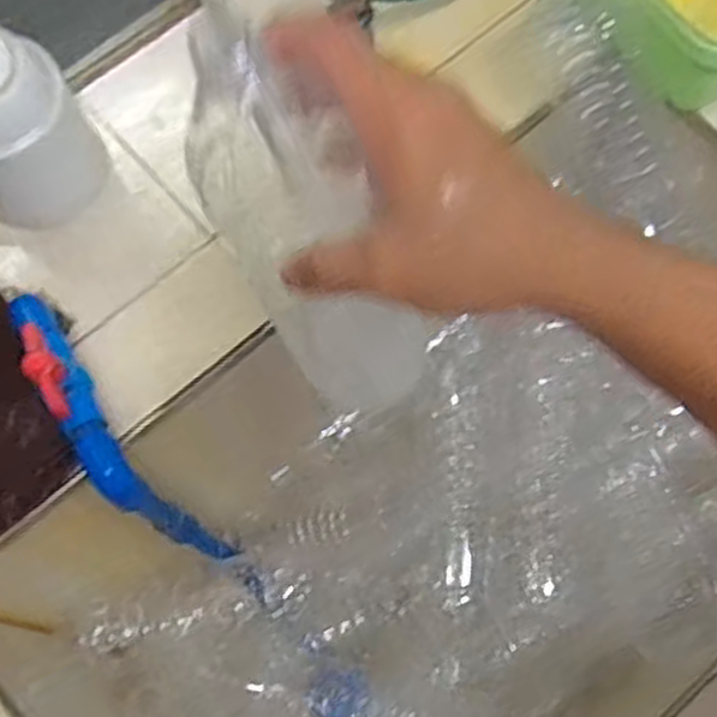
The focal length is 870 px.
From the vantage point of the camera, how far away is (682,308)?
0.335 m

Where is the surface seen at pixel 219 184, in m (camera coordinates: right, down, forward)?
(-0.065, -0.081, 0.465)

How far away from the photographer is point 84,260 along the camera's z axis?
746mm

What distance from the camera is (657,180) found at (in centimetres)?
76.3

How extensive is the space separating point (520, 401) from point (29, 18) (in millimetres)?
450

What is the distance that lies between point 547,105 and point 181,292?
31.1 centimetres

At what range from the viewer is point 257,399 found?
31.58 inches

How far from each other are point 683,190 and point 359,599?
461 mm

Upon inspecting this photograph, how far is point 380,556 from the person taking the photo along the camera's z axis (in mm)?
791

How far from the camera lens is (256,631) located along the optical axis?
77.2cm

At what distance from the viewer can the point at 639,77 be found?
713 mm

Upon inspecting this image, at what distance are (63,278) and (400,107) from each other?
1.493ft

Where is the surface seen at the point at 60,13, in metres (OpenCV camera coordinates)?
(-0.210, -0.241, 0.728)

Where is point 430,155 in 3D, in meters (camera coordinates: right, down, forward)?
(0.030, -0.075, 0.355)

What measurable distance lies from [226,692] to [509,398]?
350 millimetres

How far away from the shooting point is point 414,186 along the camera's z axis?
35.4cm

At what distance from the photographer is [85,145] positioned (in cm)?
71.5
